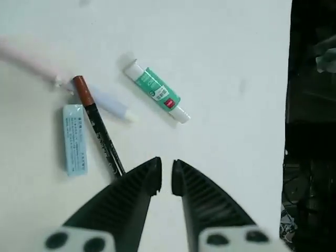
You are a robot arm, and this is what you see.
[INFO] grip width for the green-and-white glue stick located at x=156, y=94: 2 cm
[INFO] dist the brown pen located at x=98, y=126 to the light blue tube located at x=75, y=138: 2 cm
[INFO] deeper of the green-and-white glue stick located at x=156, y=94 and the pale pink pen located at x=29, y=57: The green-and-white glue stick
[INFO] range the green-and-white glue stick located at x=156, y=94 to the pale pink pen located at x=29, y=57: 12 cm
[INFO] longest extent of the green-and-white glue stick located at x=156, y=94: 9 cm
